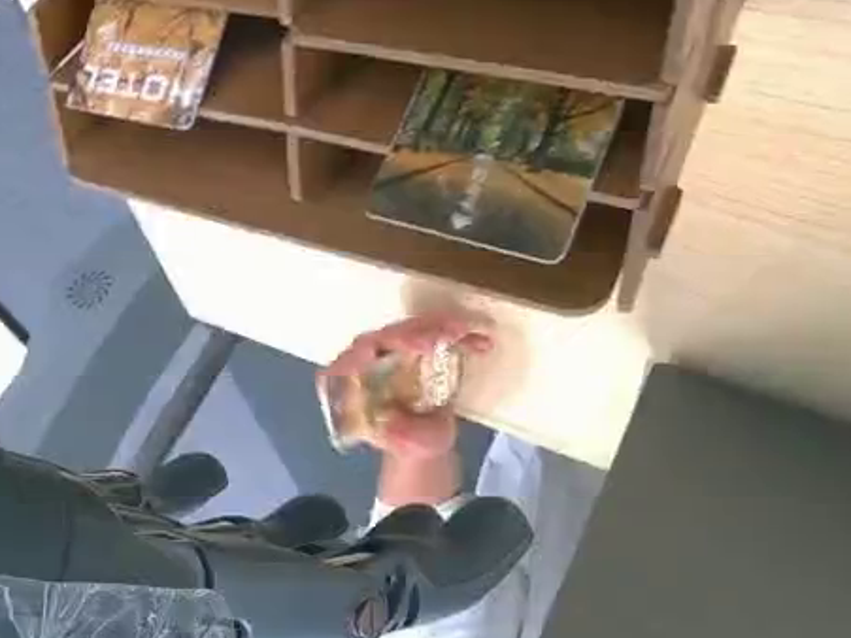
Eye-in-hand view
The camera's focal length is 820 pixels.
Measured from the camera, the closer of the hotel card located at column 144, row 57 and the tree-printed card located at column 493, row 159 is the tree-printed card.
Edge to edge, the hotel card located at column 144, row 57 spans 37 mm.
